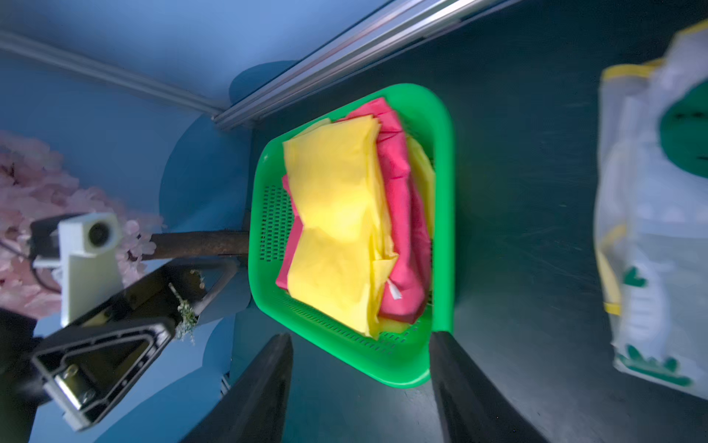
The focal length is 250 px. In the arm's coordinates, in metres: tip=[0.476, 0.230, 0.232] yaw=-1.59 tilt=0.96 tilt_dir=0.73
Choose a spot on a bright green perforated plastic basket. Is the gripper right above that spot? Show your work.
Bright green perforated plastic basket: pixel (392, 359)
Going straight down, the gripper lands at: (507, 300)
Offset right in the picture ≈ -0.080 m
Offset up in the picture ≈ -0.050 m
Picture right, in the arm's axes = (cos(yaw), sin(yaw)) = (cos(-1.59), sin(-1.59)) = (-0.019, -1.000)
Picture up, in the arm's axes = (-sin(yaw), cos(yaw)) = (1.000, -0.019)
Move = offset right × picture right + offset up × picture up = -0.080 × (-0.019, -1.000) + (-0.050) × (1.000, -0.019) = (-0.048, 0.081) m
New position = tip + move = (0.476, 0.230) + (-0.048, 0.081) = (0.428, 0.311) m
Distance to move = √((-0.048)² + 0.081²) = 0.094 m
Lined up (within 0.02 m)? 0.094 ≥ 0.02, so no
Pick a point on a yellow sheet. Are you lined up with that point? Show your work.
Yellow sheet: pixel (345, 257)
Going straight down, the gripper lands at: (507, 300)
Offset right in the picture ≈ -0.144 m
Offset up in the picture ≈ 0.040 m
Picture right, in the arm's axes = (cos(yaw), sin(yaw)) = (cos(-1.59), sin(-1.59)) = (-0.019, -1.000)
Picture up, in the arm's axes = (-sin(yaw), cos(yaw)) = (1.000, -0.019)
Move = offset right × picture right + offset up × picture up = -0.144 × (-0.019, -1.000) + 0.040 × (1.000, -0.019) = (0.043, 0.143) m
New position = tip + move = (0.476, 0.230) + (0.043, 0.143) = (0.519, 0.373) m
Distance to move = √(0.043² + 0.143²) = 0.149 m
Lined up (within 0.02 m)? 0.149 ≥ 0.02, so no
